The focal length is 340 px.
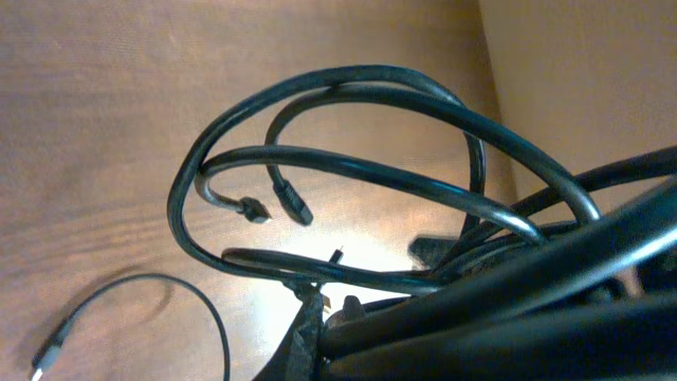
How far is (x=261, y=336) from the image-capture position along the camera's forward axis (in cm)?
43.7

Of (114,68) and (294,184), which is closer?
(114,68)

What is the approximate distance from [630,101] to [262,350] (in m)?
0.778

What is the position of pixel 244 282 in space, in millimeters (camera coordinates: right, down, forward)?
(-118, 114, 429)

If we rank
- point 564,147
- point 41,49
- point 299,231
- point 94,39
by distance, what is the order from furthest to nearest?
point 564,147, point 299,231, point 94,39, point 41,49

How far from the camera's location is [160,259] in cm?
37.7

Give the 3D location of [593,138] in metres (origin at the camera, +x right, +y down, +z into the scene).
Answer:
(0.524, -0.109, 0.700)

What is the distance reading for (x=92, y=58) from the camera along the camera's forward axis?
355 mm

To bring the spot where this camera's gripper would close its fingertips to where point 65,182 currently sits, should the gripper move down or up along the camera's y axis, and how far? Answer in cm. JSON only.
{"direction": "up", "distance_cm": 4.2}

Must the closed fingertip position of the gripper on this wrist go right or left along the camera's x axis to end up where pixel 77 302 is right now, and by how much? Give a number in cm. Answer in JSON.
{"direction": "left", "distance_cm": 25.5}

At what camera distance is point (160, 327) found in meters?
0.371

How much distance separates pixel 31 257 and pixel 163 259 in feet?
0.366

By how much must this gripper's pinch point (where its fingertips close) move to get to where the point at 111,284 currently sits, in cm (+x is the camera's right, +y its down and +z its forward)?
(-23.3, 6.2, 25.4)

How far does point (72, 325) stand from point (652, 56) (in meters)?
0.942

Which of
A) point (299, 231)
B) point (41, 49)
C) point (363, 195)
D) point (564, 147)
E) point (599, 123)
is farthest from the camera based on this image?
point (564, 147)

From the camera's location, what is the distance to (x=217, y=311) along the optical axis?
408 millimetres

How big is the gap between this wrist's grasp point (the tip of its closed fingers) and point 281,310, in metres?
0.389

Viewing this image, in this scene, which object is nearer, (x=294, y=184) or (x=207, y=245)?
(x=207, y=245)

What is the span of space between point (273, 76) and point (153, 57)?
149mm

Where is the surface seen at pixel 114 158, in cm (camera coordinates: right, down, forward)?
(-23.7, -3.5, 36.0)

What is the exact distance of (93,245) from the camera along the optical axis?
0.343 meters

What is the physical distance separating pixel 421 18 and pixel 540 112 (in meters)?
0.344

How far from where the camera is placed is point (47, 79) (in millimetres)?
332

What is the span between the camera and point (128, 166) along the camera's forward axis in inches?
14.42

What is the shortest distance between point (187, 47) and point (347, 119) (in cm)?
24.5

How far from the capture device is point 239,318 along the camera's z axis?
423 millimetres

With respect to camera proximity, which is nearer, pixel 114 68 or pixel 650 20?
pixel 114 68
